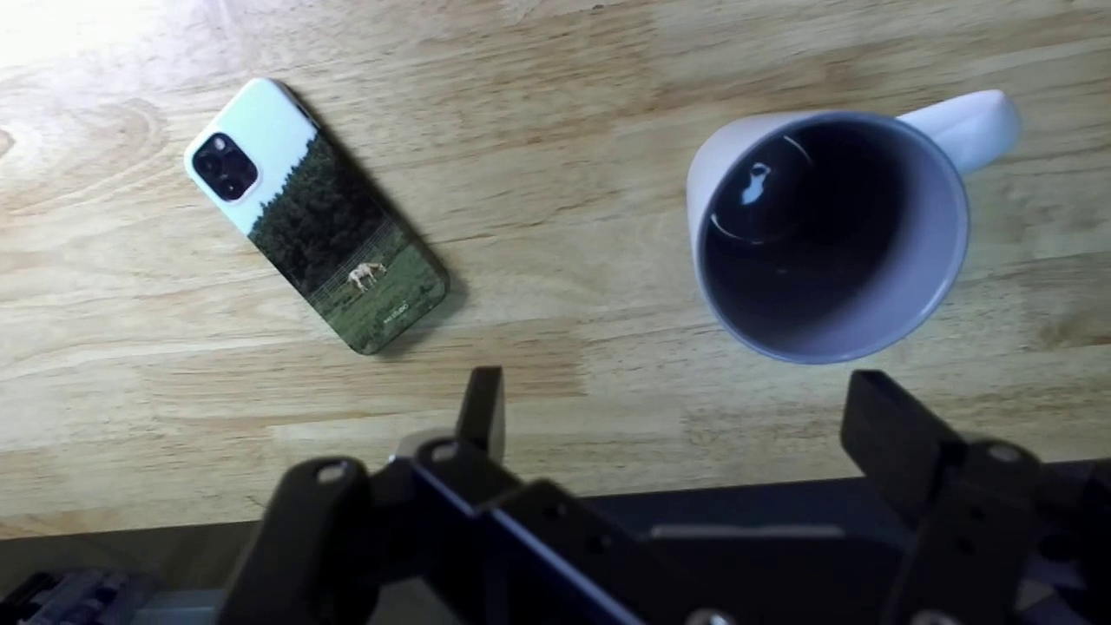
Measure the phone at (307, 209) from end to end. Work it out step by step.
Physical span ≈ 14.8 cm
Edge pixels: (219, 112), (411, 324)
Apparent span = sqrt((411 - 219)^2 + (324 - 112)^2) = 286 px
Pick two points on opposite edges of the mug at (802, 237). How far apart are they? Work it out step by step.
Physical span ≈ 8.4 cm
Edge pixels: (693, 249), (968, 220)
Apparent span = sqrt((968 - 693)^2 + (249 - 220)^2) = 277 px
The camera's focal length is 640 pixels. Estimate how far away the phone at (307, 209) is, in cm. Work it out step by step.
Depth = focal length * physical span / apparent span = 640 * 14.8 / 286 = 33.1 cm
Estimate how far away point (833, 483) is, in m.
0.384
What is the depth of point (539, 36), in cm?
31.1
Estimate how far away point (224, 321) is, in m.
0.384
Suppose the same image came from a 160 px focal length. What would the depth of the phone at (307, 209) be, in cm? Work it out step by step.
Depth = focal length * physical span / apparent span = 160 * 14.8 / 286 = 8.3 cm
